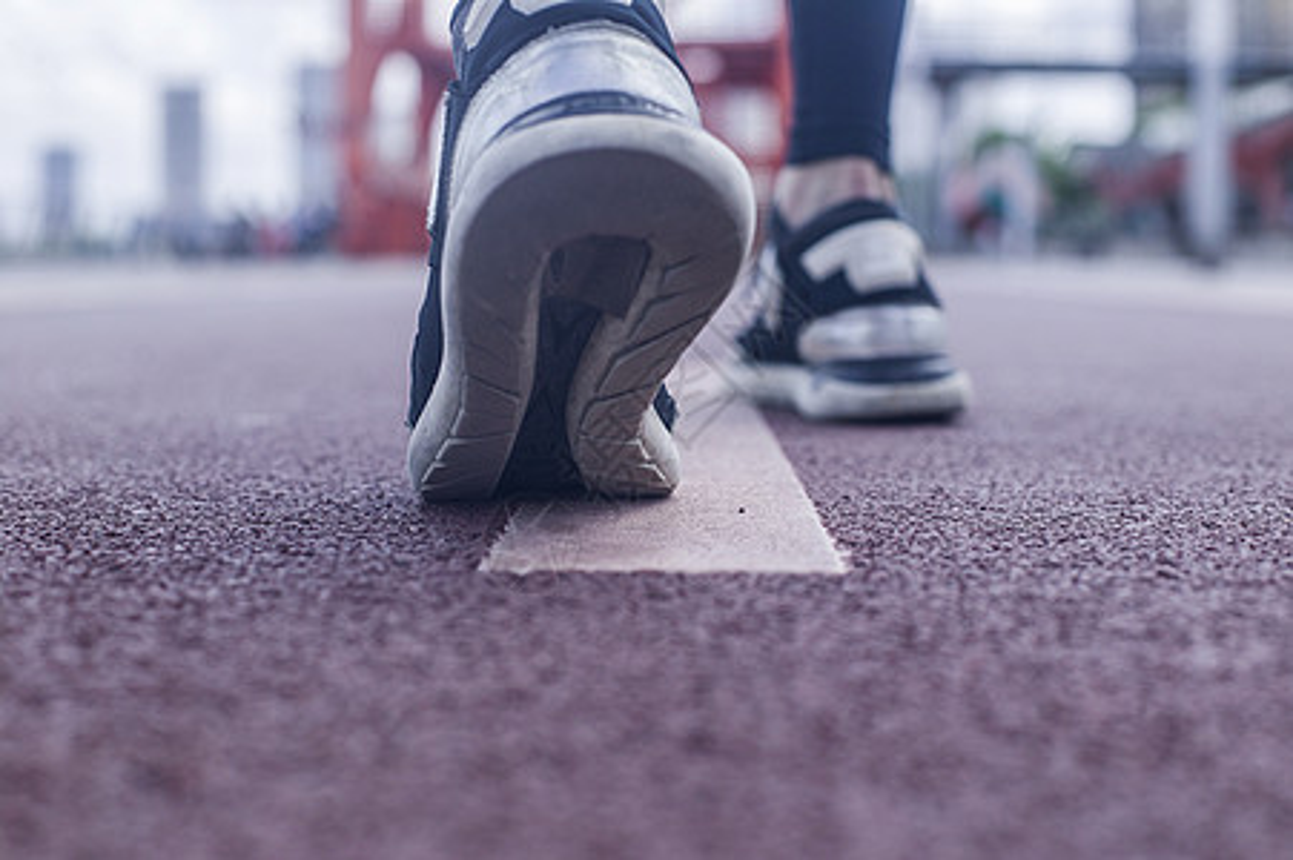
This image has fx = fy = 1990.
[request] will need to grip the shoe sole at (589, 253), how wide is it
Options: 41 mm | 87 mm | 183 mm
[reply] 87 mm
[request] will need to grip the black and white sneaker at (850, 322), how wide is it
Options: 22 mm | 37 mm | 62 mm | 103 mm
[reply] 103 mm
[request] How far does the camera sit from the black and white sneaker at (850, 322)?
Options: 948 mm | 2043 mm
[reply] 948 mm
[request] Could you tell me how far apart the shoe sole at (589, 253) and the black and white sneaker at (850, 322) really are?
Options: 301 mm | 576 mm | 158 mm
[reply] 301 mm
